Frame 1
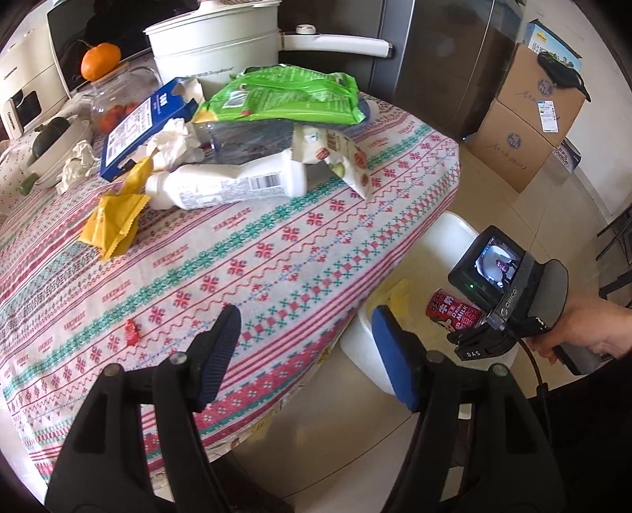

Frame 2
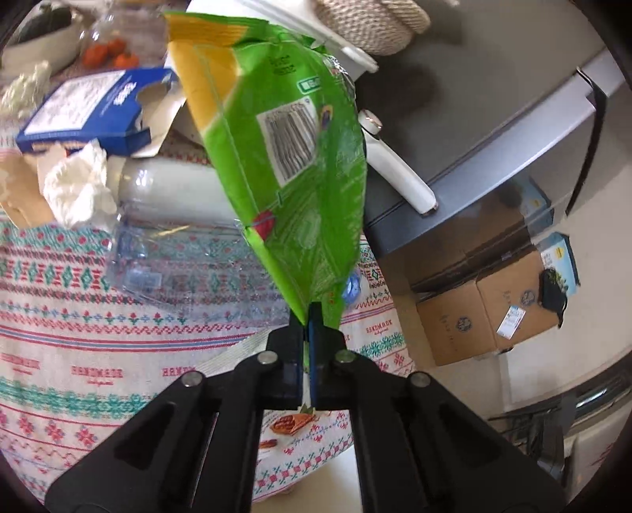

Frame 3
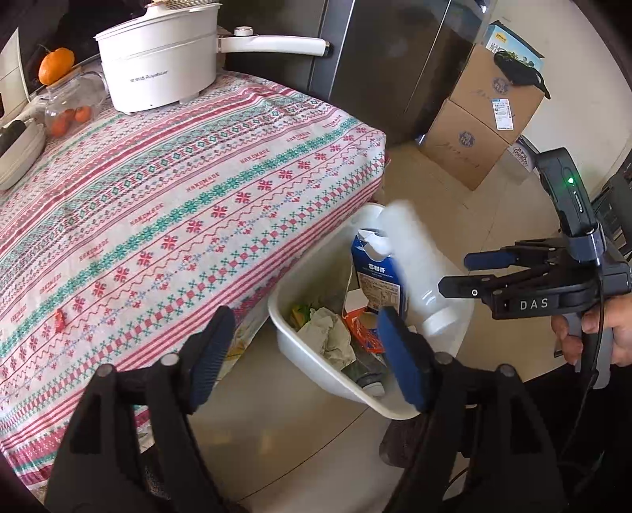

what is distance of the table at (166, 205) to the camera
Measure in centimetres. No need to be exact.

22 centimeters.

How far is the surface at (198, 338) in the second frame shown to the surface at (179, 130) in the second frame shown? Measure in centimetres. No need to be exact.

21 centimeters.

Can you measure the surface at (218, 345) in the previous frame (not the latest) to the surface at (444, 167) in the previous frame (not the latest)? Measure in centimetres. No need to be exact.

40 centimeters.

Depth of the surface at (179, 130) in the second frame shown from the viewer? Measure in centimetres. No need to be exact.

21 centimeters.

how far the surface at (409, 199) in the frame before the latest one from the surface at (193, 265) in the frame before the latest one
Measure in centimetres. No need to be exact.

29 centimeters.

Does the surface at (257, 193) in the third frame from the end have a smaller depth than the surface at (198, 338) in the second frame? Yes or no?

No.

